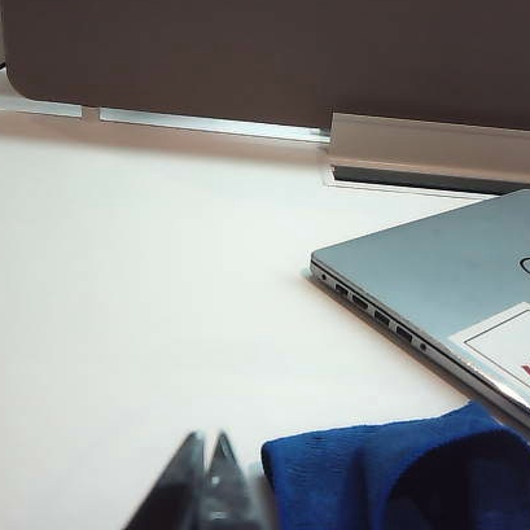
Q: Find a blue rag. Give the pixel, then the depth in mm.
A: (429, 478), 259 millimeters
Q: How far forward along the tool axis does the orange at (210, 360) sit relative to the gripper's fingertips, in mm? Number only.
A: Not in view.
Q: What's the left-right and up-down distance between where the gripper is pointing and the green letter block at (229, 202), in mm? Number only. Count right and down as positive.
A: No green letter block in this image.
